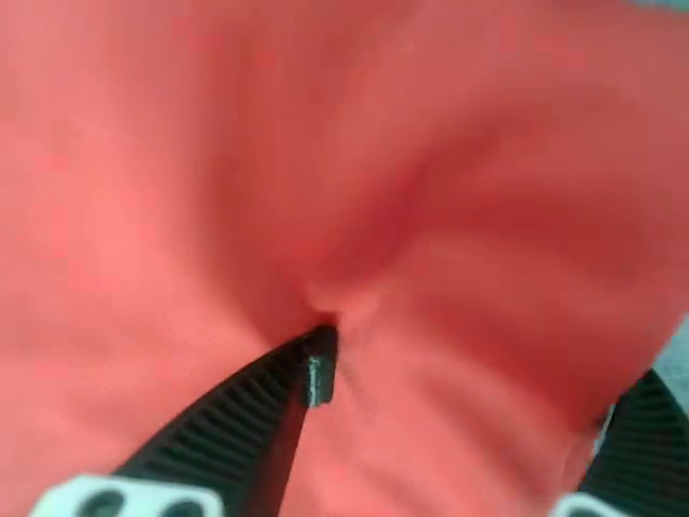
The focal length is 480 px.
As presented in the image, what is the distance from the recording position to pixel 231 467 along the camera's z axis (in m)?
0.085

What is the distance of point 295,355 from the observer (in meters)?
0.118

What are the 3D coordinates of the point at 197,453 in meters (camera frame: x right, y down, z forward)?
(-0.028, 0.034, 0.086)

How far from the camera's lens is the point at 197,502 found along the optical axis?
7.6 centimetres

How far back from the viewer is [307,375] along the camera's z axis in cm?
12.0

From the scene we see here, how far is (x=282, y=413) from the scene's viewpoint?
0.330 ft

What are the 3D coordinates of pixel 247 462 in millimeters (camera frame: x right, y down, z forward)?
(-19, 36, 86)

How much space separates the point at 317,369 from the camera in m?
0.121

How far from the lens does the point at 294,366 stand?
0.115 meters

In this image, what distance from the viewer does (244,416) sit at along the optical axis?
9.7 cm

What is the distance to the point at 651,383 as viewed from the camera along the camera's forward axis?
0.107m
